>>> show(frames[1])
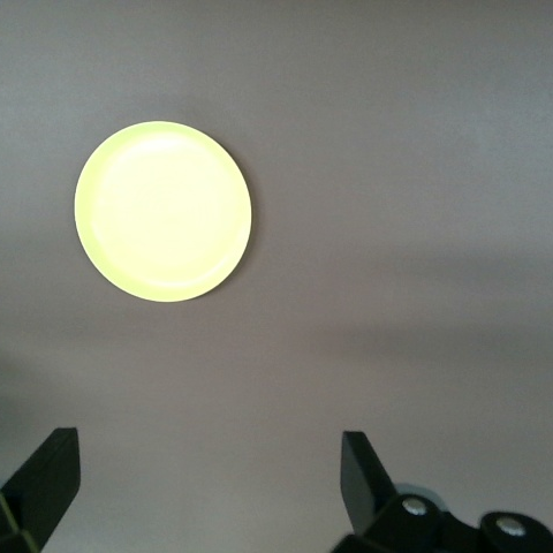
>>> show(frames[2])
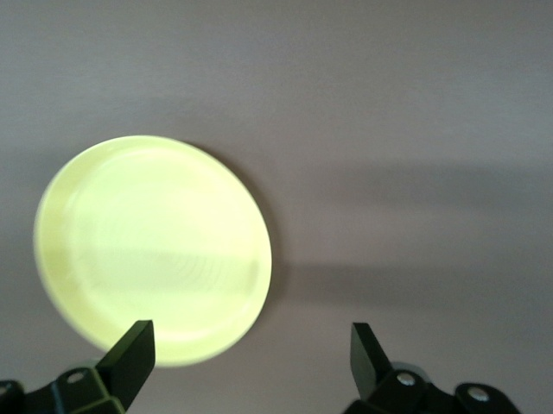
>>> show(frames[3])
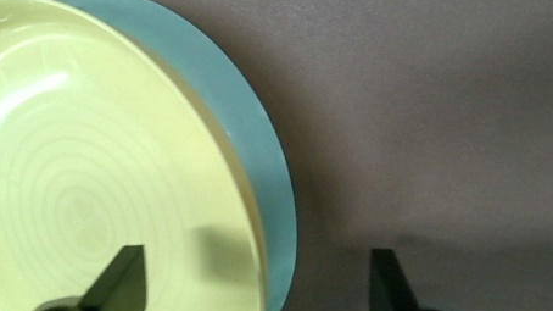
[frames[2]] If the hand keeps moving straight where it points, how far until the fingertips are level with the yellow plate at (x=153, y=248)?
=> 10.6 cm in the pointing direction.
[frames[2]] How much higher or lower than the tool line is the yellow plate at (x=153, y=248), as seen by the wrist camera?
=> Jog 1.5 cm up.
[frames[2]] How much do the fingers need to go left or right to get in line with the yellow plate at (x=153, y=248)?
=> Around 8.8 cm to the left.
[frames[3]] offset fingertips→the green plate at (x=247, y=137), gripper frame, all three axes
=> Move the gripper 0.6 cm to the left, 4.3 cm up and 1.5 cm forward.
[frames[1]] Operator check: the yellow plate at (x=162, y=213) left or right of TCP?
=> The yellow plate at (x=162, y=213)? left.
